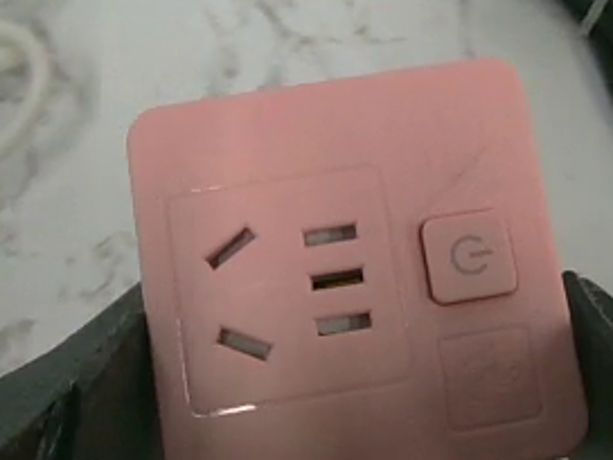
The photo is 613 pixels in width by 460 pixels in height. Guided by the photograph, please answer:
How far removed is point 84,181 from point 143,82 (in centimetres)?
3.9

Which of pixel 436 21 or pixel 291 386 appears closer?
pixel 291 386

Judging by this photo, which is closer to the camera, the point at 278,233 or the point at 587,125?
the point at 278,233

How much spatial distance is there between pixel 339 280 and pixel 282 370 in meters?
0.01

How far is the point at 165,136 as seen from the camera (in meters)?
0.13

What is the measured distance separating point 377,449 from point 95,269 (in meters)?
0.17

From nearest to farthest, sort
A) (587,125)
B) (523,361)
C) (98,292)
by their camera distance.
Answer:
(523,361) → (98,292) → (587,125)

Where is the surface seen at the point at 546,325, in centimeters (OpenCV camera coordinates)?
(3.3, 1.3, 12.0)

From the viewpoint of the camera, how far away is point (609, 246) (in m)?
0.28

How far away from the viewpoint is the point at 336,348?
12.0 centimetres

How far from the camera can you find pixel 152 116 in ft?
0.42

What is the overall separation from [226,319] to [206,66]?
0.620 ft

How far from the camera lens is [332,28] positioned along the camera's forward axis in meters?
0.30

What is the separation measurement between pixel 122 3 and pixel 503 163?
0.21 meters

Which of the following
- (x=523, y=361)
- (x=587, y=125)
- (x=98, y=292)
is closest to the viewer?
(x=523, y=361)

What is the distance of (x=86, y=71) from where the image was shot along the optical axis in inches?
11.59

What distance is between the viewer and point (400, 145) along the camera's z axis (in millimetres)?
124

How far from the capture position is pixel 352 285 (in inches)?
4.79

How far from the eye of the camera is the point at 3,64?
0.833ft

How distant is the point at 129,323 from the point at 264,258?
0.02 m

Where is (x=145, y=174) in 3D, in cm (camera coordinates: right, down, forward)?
(-2.2, -0.8, 12.6)

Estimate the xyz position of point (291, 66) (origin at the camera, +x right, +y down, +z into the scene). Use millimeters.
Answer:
(-5, -56, 299)
